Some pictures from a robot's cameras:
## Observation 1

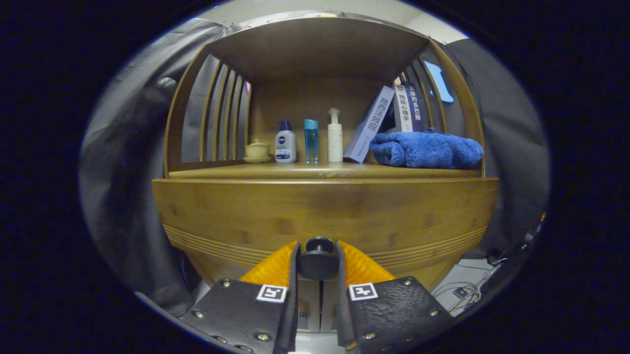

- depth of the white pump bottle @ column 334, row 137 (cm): 45.0
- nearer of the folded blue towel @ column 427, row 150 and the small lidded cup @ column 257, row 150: folded blue towel
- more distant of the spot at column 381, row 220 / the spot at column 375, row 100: spot at column 375, row 100
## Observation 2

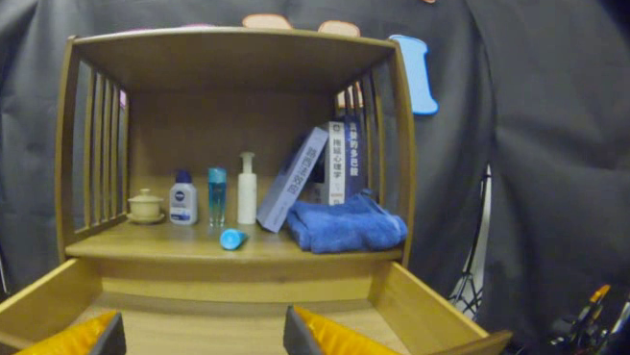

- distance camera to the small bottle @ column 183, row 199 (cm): 63.8
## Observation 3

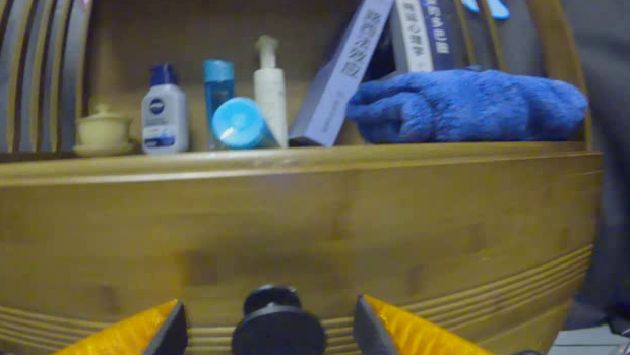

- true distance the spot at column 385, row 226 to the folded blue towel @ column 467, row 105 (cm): 10.7
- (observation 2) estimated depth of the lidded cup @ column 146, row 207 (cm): 60.4
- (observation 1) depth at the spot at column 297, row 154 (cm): 52.2
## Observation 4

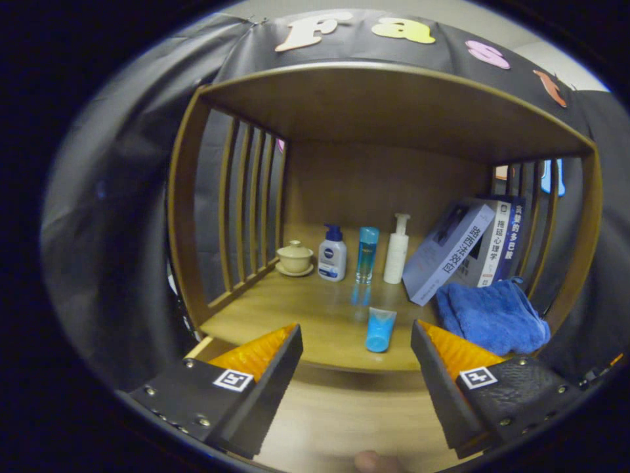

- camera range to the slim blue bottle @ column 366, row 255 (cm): 45.4
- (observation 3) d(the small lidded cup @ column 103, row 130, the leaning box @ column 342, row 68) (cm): 30.7
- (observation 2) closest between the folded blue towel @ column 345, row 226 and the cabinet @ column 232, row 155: folded blue towel
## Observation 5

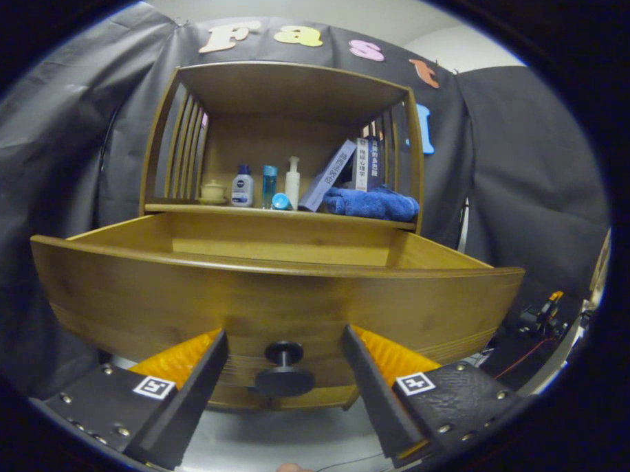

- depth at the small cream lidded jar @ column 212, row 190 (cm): 57.6
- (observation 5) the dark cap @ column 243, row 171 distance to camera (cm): 60.3
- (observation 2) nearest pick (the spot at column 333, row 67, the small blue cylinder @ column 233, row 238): small blue cylinder @ column 233, row 238
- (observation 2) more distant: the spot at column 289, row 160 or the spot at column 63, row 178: spot at column 289, row 160
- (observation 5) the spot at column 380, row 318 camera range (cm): 15.1
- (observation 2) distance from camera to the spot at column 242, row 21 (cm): 79.1
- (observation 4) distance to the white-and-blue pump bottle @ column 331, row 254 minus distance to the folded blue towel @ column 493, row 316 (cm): 25.2
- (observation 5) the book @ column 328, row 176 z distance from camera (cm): 56.7
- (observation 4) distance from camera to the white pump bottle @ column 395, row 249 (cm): 44.9
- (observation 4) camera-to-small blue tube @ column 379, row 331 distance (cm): 23.8
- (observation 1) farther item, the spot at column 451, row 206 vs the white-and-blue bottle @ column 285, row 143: white-and-blue bottle @ column 285, row 143
